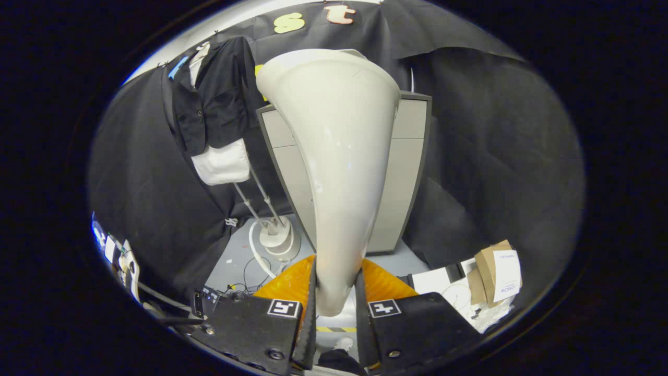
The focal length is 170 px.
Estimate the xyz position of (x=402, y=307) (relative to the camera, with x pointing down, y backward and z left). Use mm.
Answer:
(64, -56, -30)

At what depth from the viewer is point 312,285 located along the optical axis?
9.0 cm

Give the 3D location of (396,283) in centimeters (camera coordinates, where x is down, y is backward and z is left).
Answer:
(6.9, -8.8, -3.7)

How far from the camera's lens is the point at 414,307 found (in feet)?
0.18

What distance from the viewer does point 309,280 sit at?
0.10 metres

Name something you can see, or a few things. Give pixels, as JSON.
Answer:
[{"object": "white shirt", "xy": [224, 163]}, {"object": "grey panelled cabinet", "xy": [412, 157]}]

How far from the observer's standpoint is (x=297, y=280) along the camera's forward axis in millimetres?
94

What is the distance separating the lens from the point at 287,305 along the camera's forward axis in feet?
0.20

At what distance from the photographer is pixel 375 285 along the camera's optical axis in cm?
8.9

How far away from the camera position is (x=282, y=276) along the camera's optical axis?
9.8 centimetres

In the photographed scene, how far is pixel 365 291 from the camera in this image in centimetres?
8.2
